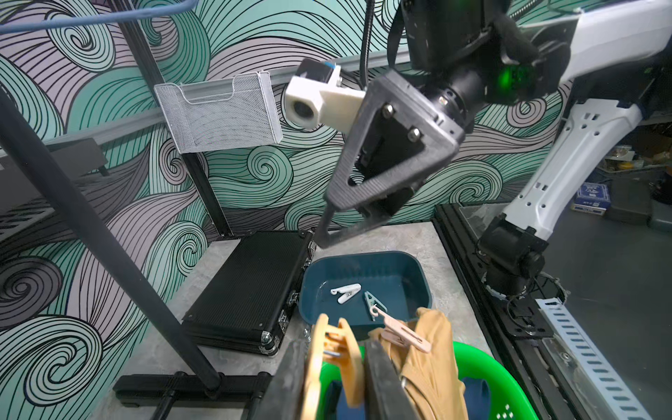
1. Determine whether the point at (64, 214) is located at a distance greater than 38 cm from the camera. Reply YES or NO.
NO
2. Determine whether the point at (447, 377) is located at a distance greater than 10 cm from the camera. Reply YES or NO.
YES
3. Determine whether the point at (66, 51) is located at a distance greater than 90 cm from the camera. Reply YES or NO.
NO
4. Determine whether the point at (478, 201) is located at a distance greater than 30 cm from the camera. Reply YES or NO.
YES
5. Determine whether the point at (348, 291) is located at a distance greater than 30 cm from the camera. Reply YES or NO.
YES
6. Determine whether the point at (201, 231) is located at a distance greater than 50 cm from the camera. Reply YES or NO.
YES
